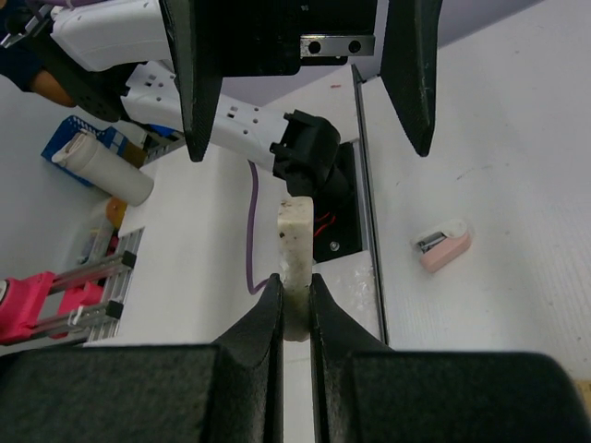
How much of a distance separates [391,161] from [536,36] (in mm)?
262

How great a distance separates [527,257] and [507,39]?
1.140 ft

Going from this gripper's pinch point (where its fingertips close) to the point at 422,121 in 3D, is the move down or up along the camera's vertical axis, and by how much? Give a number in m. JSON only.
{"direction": "up", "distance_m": 0.055}

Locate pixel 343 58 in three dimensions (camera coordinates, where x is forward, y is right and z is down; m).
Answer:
(0.175, 0.020, -0.082)

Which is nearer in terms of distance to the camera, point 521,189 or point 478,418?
point 478,418

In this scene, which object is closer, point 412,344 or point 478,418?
point 478,418

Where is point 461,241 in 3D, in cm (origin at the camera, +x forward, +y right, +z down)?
(39.7, 17.4, 1.5)

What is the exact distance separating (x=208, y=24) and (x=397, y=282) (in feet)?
1.198

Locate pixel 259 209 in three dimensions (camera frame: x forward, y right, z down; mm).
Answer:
(619, -73, -29)

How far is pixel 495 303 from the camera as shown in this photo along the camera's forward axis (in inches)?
14.59

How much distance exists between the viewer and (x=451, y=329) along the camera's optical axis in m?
0.381

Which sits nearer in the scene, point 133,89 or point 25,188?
point 133,89

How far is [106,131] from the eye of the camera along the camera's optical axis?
7.247 feet

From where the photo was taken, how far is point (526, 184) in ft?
1.347

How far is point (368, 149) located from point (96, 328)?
614 mm

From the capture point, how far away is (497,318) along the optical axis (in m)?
0.363

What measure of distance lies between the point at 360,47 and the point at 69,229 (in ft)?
8.201

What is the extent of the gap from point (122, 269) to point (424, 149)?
29.33 inches

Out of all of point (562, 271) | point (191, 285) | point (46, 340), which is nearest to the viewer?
point (562, 271)

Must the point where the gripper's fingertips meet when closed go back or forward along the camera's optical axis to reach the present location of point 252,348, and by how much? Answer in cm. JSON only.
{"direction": "back", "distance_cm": 7.6}

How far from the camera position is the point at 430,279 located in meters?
0.417

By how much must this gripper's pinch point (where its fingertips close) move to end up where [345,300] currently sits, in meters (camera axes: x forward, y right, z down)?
(0.304, 0.055, 0.073)

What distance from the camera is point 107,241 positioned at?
6.831ft

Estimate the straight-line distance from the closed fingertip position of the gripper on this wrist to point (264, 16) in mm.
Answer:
113

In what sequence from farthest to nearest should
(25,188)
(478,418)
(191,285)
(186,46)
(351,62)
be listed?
(25,188) > (351,62) > (191,285) > (186,46) > (478,418)

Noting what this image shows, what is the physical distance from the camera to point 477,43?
550 mm

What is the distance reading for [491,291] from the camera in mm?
378
